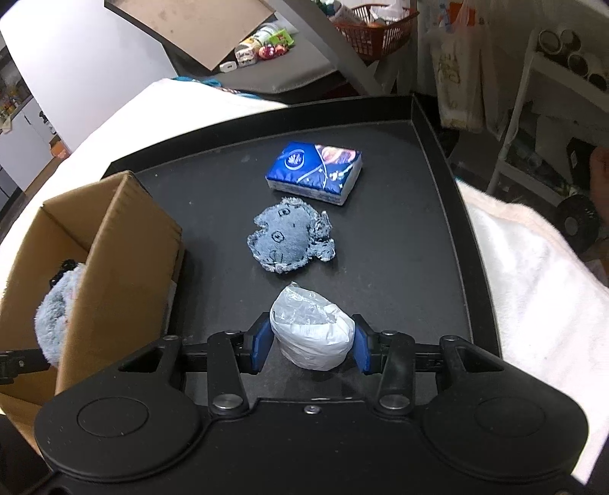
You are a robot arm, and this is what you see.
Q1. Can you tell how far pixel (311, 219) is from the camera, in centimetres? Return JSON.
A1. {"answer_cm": 22.4}

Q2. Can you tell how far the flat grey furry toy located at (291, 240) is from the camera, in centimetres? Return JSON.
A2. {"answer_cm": 20.7}

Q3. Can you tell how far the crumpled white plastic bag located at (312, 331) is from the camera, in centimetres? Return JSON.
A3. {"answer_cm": 11.6}

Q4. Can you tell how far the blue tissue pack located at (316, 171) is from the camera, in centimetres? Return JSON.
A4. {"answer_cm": 23.3}

